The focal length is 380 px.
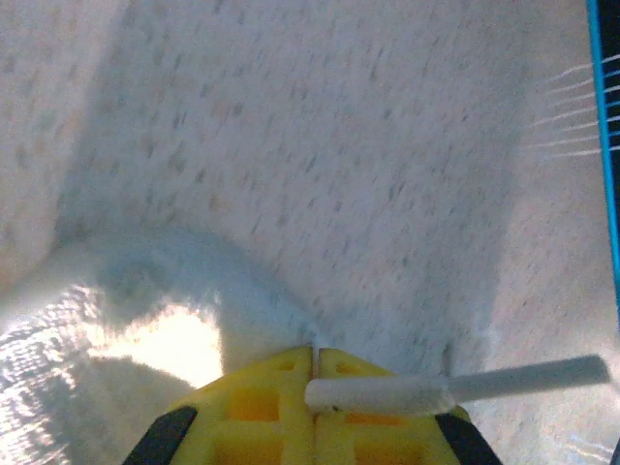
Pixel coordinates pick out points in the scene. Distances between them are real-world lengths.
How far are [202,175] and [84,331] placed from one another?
0.052m

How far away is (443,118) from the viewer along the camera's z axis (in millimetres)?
204

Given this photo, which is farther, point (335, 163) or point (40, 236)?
point (335, 163)

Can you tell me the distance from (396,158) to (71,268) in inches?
5.38

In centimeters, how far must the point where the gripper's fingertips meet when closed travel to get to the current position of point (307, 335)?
4.3

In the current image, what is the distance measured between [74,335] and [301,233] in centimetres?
7.5

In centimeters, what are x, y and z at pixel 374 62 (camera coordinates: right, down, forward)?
(2.9, -7.6, 16.7)

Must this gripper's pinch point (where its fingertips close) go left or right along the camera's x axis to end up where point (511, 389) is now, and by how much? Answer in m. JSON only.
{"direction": "right", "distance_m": 0.028}

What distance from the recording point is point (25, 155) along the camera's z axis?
8.5 cm

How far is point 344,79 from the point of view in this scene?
0.507 ft

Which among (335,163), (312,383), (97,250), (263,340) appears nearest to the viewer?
(312,383)

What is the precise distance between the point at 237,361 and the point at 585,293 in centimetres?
37.9

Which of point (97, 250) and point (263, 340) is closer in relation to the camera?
point (97, 250)

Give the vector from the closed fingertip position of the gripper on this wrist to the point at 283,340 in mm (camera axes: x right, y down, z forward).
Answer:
(-10, 3, 36)

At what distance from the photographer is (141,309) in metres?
0.100

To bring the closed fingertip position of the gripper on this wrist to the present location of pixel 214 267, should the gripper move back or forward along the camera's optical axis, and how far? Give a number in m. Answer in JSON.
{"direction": "forward", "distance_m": 0.021}

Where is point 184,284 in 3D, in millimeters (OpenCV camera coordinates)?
(-36, 15, 108)

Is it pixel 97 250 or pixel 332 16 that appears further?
pixel 332 16

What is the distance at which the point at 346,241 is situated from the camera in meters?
0.151

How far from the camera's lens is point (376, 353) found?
160mm

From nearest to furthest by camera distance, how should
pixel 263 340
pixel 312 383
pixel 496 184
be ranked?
pixel 312 383
pixel 263 340
pixel 496 184

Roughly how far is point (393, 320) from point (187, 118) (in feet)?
0.390

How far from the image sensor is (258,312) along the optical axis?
123 mm

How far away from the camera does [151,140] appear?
104 millimetres

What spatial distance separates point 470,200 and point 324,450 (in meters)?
0.195

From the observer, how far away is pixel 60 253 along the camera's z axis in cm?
8.9

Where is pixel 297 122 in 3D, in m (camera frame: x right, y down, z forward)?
(-0.004, -0.040, 0.138)
